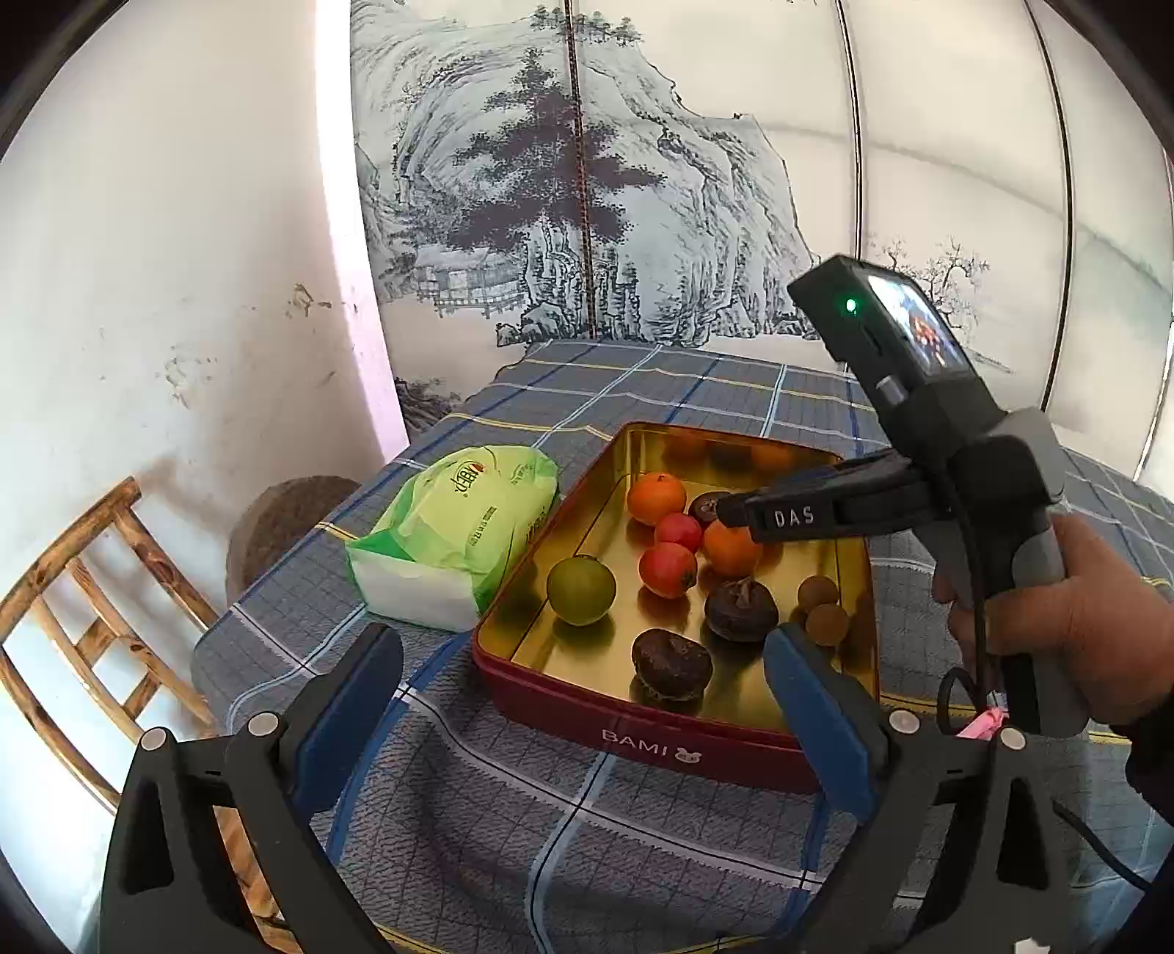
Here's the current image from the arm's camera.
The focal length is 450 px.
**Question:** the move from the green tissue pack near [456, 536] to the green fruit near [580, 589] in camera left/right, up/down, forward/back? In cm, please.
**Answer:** 7cm right, 3cm down and 0cm back

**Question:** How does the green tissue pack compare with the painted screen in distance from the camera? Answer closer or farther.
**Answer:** closer

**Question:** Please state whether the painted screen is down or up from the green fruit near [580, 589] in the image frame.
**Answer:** up

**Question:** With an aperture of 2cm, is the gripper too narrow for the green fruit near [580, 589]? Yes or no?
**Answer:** yes

